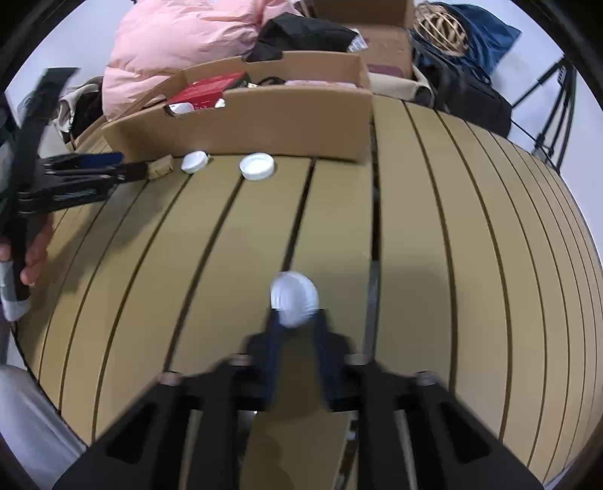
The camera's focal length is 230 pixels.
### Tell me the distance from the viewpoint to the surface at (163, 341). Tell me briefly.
It's about 4.9 inches away.

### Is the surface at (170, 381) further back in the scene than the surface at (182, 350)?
no

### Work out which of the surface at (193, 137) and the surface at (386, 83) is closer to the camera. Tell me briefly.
That's the surface at (193, 137).

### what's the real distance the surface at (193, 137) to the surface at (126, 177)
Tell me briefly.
Looks like 3.1 inches.

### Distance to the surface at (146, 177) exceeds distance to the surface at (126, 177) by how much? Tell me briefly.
My estimate is 2.2 inches.

